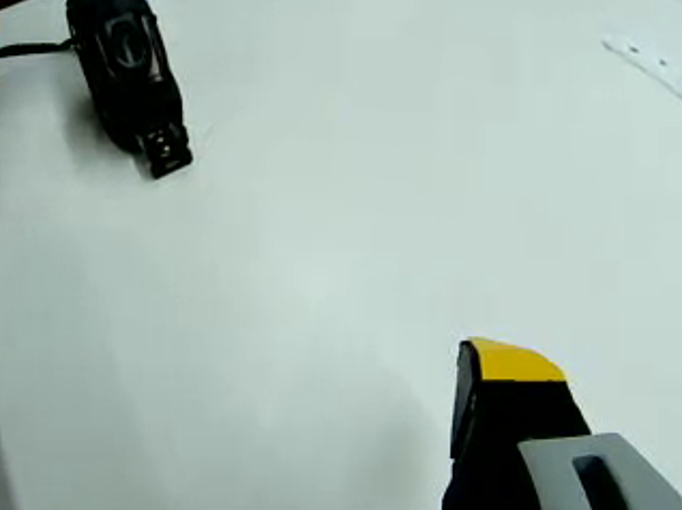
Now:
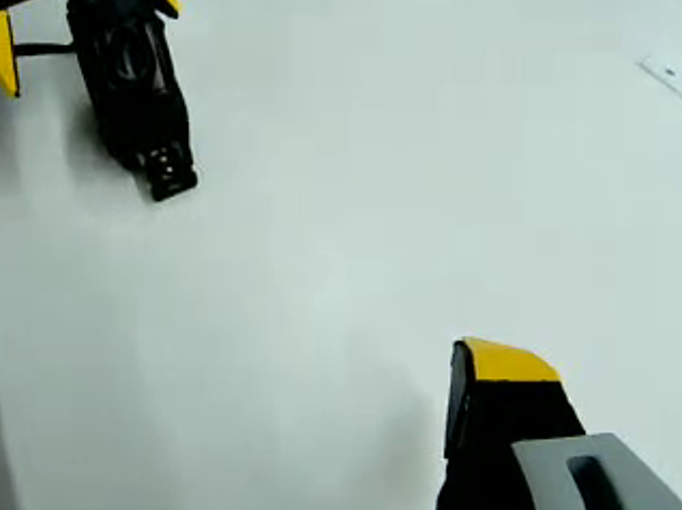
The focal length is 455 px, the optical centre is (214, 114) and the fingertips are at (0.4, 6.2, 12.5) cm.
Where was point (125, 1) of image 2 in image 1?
out of view
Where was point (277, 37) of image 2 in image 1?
[260, 29]
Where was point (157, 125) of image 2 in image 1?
[154, 109]
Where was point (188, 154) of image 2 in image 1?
[183, 133]
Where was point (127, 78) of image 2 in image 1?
[127, 65]
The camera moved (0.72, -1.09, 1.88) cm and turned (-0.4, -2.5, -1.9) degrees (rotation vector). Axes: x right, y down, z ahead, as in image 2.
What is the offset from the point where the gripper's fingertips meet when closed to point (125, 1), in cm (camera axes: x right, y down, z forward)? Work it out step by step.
Same point in image 1: out of view, so can't triangulate
Depth ≈ 21.2 cm
Right of the camera ≈ -4.3 cm
Down from the camera ≈ -5.5 cm
From the fingertips = (right, down, depth) − fingertips = (-4.3, -5.5, 21.2) − (0.4, 6.2, 12.5) = (-4.7, -11.7, 8.7) cm
Would closing now pinch that exact spot? no
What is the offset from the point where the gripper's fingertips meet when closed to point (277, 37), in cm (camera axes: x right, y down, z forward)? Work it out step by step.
Same point in image 1: (260, 29)
Lens distortion: small
Without the rotation = (260, 29) rotated by (0.4, 2.5, 1.9) degrees = (283, 27)
Parallax in y = 27 − 37 = -10 px
Pixels from centre = 27 − 114 = -87 px
Depth = (focal length × move down − pixels from centre × move ahead) ÷ parallax = (455 × (-1.09) − (-87) × 1.88) ÷ (-10) = (-495.95 − (-163.56)) ÷ (-10) = -332.39 ÷ (-10) = 33.2 cm
Right of the camera = (x − centre x) × depth ÷ focal length = (277 − 214) × 33.2 ÷ 455 = 4.6 cm
Down from the camera = (y − centre y) × depth ÷ focal length = (37 − 114) × 33.2 ÷ 455 = -5.6 cm
From the fingertips = (right, down, depth) − fingertips = (4.6, -5.6, 33.2) − (0.4, 6.2, 12.5) = (4.2, -11.8, 20.7) cm
Would closing now pinch that exact spot? no
